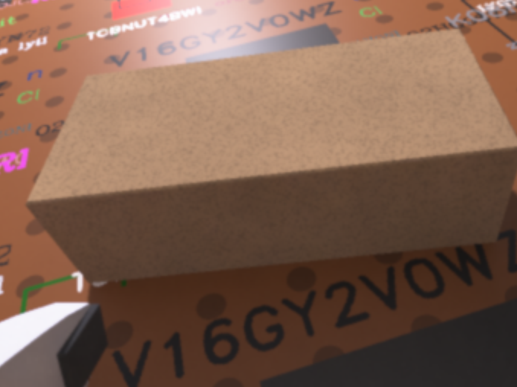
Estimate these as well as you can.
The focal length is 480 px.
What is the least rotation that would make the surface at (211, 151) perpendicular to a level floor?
90 degrees.
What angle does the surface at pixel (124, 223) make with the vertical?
0 degrees.
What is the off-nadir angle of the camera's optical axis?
46 degrees.
